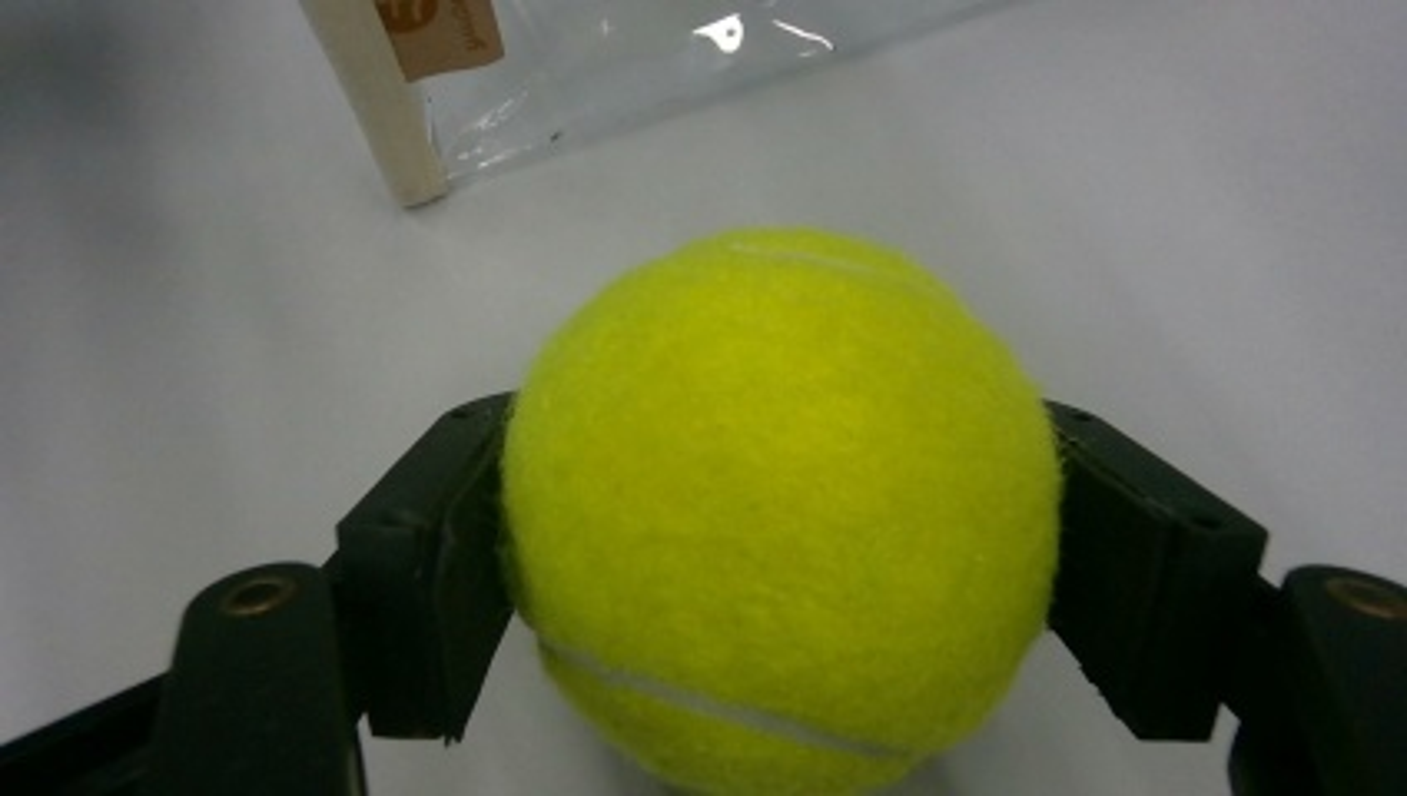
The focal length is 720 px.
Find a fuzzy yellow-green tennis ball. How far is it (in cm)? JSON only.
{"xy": [784, 472], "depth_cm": 6.2}
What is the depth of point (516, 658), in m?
0.12
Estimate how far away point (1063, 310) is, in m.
0.14
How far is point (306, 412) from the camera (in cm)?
13.5
